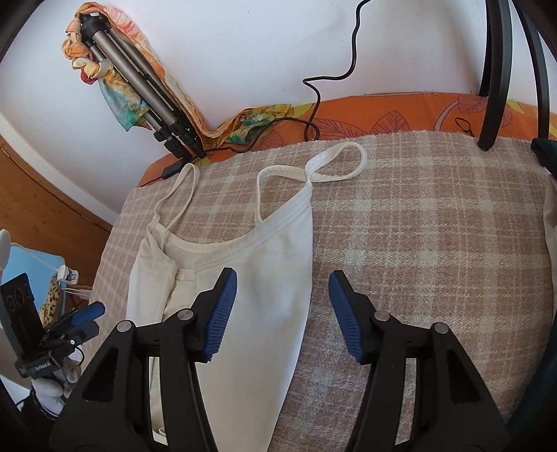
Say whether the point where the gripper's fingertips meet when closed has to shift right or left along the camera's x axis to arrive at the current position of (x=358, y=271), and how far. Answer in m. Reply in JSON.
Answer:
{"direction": "right", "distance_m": 0.045}

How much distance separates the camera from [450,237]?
97 mm

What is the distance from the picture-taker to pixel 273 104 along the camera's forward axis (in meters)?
0.25

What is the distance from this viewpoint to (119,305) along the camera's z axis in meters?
0.23

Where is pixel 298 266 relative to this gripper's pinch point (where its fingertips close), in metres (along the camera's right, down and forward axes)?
(0.011, -0.006, 0.006)

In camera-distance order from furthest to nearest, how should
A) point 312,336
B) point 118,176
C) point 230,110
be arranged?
point 118,176, point 230,110, point 312,336

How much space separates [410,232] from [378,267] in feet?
0.10

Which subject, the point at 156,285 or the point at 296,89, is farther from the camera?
the point at 296,89

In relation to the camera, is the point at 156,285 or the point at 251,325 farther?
the point at 156,285

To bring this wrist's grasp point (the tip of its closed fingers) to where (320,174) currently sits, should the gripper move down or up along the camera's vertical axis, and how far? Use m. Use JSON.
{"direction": "up", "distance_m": 0.072}

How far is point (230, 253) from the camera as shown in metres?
0.16

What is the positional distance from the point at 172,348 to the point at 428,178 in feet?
0.55

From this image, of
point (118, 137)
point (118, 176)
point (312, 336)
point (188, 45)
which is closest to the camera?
point (312, 336)

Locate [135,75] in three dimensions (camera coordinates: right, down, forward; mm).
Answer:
(-183, -180, 178)

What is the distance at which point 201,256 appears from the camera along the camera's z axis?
18.2 centimetres

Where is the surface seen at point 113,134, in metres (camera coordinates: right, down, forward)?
(-0.420, -0.212, 0.389)

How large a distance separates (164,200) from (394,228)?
0.30 metres

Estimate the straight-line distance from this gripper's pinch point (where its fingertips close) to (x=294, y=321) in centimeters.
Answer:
2.9

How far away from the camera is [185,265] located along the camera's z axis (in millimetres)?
193

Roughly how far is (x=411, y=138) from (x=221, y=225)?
0.18m

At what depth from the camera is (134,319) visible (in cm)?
18.1

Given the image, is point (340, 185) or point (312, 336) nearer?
point (312, 336)

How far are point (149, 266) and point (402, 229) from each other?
0.808ft

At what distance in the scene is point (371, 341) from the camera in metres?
0.07

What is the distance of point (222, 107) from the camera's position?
27.6 cm

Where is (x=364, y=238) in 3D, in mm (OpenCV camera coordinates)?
(52, 12, 126)

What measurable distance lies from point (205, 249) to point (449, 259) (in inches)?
7.50
